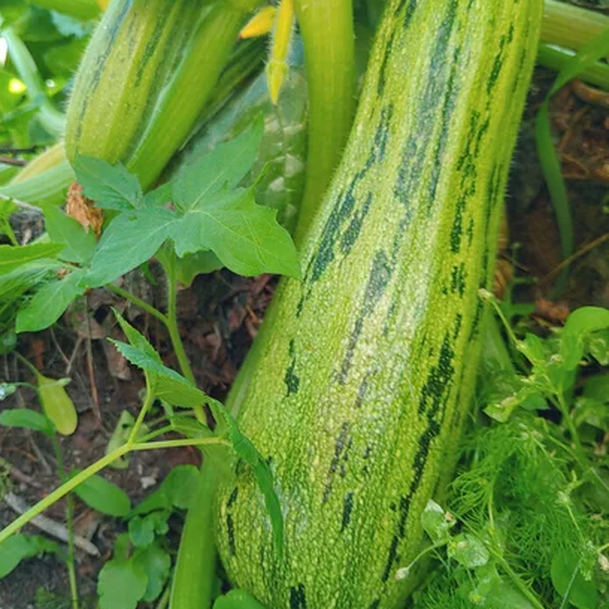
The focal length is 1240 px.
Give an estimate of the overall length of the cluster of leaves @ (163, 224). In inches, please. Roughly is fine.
4
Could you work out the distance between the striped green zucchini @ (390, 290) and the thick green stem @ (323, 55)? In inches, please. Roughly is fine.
5
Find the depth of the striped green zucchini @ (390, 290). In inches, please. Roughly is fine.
20
